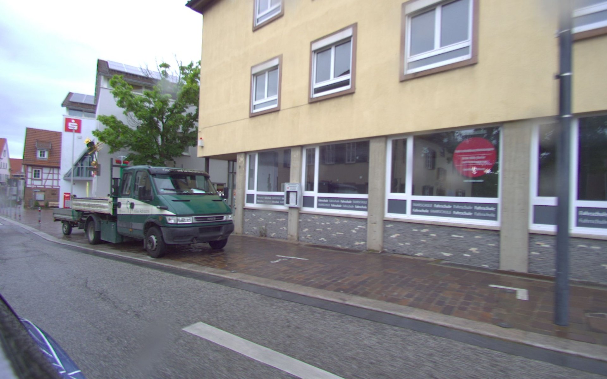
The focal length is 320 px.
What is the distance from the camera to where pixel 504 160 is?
6.45 m

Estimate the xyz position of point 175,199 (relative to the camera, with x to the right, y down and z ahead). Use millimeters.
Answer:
(-2905, 242, 7447)

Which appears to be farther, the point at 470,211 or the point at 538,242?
the point at 470,211

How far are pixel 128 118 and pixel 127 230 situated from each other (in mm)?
15886

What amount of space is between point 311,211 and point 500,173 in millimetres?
5276

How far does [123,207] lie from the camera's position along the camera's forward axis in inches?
331

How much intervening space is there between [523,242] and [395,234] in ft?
8.82

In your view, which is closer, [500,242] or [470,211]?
[500,242]

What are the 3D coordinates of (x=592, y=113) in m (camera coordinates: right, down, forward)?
(5.18, -1.29, 5.56)

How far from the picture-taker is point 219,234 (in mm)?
7618

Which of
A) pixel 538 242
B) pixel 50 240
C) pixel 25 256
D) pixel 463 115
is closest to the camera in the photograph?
pixel 538 242

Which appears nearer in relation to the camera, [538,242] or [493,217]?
[538,242]

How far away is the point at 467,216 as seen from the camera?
22.5 feet

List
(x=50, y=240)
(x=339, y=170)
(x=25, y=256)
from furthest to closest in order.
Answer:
1. (x=339, y=170)
2. (x=50, y=240)
3. (x=25, y=256)

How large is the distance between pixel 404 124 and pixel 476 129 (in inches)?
73.0

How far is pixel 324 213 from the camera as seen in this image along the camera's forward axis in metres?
9.54

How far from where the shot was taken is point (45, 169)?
138 feet

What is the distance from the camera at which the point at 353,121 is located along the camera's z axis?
8791 millimetres

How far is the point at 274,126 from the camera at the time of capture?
11155 mm

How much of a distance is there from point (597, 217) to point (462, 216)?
215 cm

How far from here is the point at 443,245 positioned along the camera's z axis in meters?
7.16

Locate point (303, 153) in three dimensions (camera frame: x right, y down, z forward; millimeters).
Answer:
(155, -1110, 10391)

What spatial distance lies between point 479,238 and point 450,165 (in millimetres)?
7229
